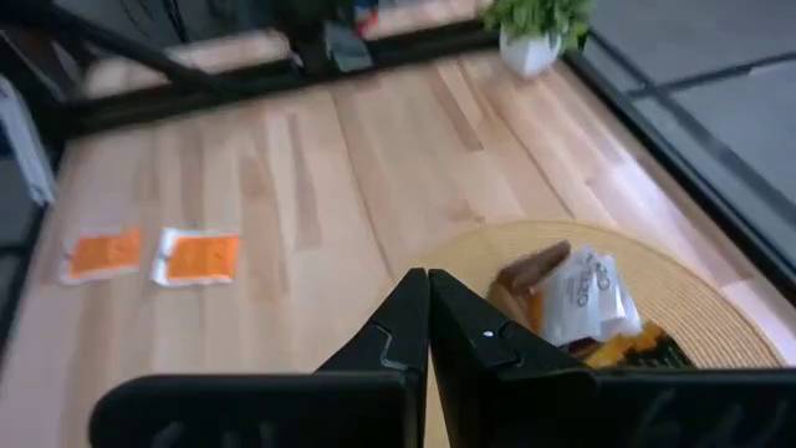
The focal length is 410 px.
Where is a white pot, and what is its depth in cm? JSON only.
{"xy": [532, 47], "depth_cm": 53.9}
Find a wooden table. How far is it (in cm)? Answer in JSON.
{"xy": [373, 174], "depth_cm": 49.6}
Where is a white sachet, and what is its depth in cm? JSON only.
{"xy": [591, 299], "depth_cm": 30.4}
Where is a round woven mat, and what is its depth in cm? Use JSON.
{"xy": [697, 299], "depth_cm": 37.6}
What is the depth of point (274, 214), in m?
0.469
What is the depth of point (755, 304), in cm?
37.2
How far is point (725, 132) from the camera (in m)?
1.706
